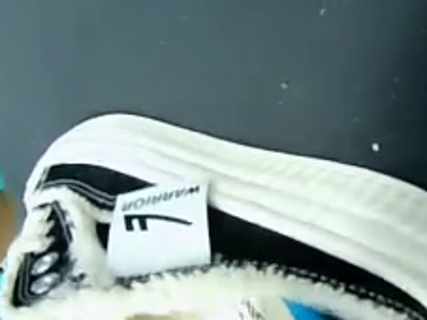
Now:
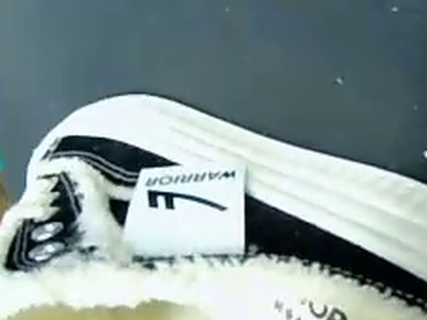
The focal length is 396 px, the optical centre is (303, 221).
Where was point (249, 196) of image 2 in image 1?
[212, 208]
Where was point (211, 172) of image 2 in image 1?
[178, 189]
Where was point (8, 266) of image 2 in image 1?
[14, 302]
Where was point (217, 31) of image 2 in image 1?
[169, 46]
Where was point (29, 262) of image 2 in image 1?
[31, 296]
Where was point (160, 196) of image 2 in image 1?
[135, 219]
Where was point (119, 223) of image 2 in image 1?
[103, 248]
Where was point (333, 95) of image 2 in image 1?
[282, 95]
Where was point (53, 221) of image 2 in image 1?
[50, 251]
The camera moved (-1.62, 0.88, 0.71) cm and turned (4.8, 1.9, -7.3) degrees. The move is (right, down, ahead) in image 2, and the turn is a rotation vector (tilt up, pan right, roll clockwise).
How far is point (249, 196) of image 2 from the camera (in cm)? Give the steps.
In image 1: (212, 208)
Lens distortion: small
Without the rotation = (212, 208) rotated by (-4.8, -1.9, 7.3) degrees = (198, 229)
Parallax in x = 198 - 249 = -51 px
Pixels from centre = 198 - 303 = -105 px
Depth = (focal length * move right - pixels from centre * move ahead) / parallax = (396 * (-1.62) - (-105) * 0.71) / (-51) = (-641.52 - (-74.55)) / (-51) = -566.97 / (-51) = 11.1 cm
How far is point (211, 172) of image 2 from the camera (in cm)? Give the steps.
In image 1: (178, 189)
Lens distortion: too large to triangulate
Depth ~ 11.7 cm
